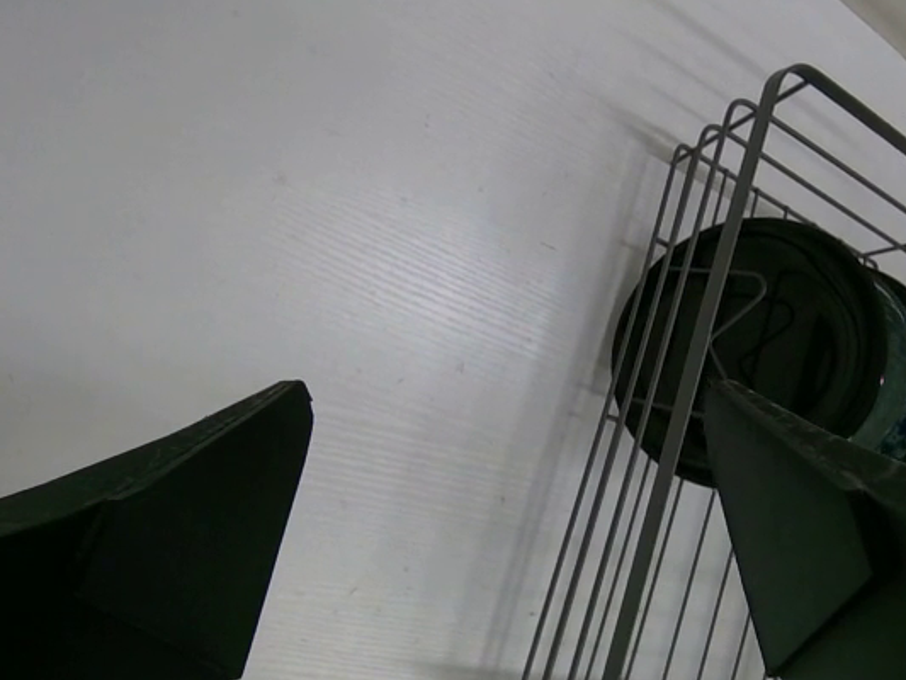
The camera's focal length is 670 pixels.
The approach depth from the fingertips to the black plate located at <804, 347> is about 12.1 cm.
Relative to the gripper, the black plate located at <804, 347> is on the right.
